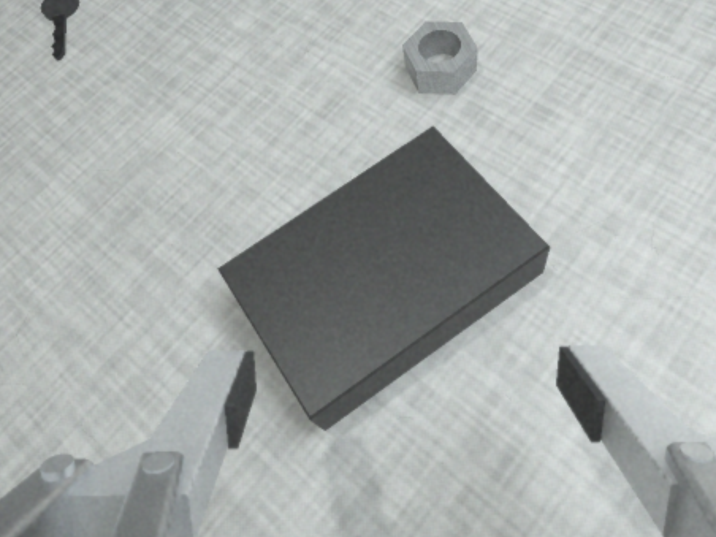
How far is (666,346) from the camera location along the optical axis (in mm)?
186

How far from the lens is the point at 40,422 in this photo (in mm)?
212

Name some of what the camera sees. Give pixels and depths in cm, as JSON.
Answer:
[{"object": "box", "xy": [382, 274], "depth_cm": 18.8}, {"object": "key", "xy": [59, 13], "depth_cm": 29.3}, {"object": "nut", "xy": [436, 45], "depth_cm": 24.2}]

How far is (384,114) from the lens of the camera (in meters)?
0.24

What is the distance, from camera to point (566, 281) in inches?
7.84

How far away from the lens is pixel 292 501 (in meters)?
0.19

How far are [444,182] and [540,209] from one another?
0.131 ft

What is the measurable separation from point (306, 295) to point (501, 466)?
0.257 ft

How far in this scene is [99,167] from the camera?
0.25 metres

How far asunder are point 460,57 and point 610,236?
0.290ft

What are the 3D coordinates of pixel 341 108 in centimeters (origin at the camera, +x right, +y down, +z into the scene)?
(-0.7, -6.6, 24.4)

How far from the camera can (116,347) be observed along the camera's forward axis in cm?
21.8

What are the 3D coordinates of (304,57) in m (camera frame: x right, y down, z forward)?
(-0.023, -0.092, 0.259)

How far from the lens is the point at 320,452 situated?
19.1 cm
